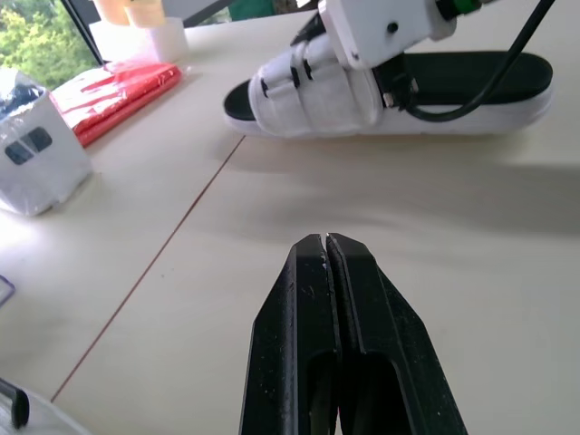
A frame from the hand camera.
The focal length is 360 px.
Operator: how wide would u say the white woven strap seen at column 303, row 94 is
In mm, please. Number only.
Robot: 67
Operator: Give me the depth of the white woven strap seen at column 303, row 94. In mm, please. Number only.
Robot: 255
